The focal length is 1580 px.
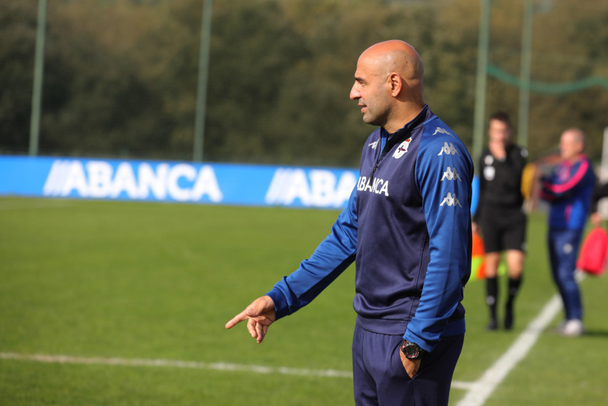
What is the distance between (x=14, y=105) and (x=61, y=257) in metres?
30.1

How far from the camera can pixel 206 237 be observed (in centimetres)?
3134

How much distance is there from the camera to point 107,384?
11.2m

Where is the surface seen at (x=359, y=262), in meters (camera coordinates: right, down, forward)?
(0.21, 0.23, 6.15)

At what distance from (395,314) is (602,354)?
886cm

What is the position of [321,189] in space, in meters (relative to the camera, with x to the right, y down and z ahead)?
(0.51, -0.41, 46.31)

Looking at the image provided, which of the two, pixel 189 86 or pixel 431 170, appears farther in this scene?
pixel 189 86

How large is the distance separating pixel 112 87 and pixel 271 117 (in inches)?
250

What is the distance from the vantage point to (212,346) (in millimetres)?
13891

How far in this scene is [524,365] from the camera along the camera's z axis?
13266 mm

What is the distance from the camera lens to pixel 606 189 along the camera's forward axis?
17641 mm

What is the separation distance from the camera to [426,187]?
5.54m

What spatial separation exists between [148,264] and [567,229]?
8.95 m

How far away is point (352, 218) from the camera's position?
6617 millimetres

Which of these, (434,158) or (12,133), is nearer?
(434,158)

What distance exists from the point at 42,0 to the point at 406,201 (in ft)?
158

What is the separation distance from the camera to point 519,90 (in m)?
67.8

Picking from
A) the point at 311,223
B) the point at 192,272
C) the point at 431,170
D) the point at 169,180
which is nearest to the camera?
the point at 431,170

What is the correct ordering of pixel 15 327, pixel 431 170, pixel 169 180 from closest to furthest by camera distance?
pixel 431 170, pixel 15 327, pixel 169 180

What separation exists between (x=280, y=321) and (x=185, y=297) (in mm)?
2450

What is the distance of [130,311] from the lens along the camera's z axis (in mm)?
16609

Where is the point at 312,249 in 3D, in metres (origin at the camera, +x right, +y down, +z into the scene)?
(0.16, 0.85, 28.98)
